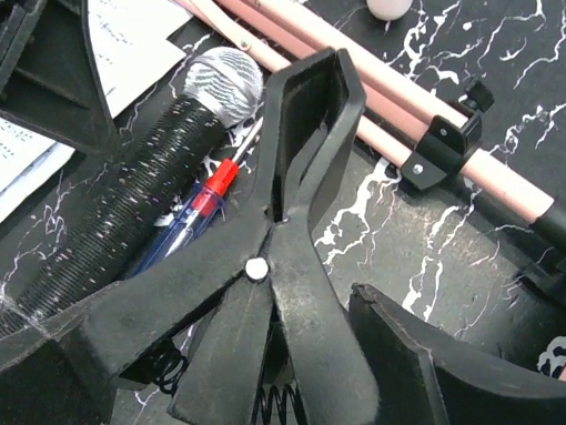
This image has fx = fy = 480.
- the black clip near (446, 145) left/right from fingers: 121 millimeters to the right
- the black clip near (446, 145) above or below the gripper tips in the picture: above
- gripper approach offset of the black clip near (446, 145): 145 millimeters
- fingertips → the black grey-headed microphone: 201 millimeters
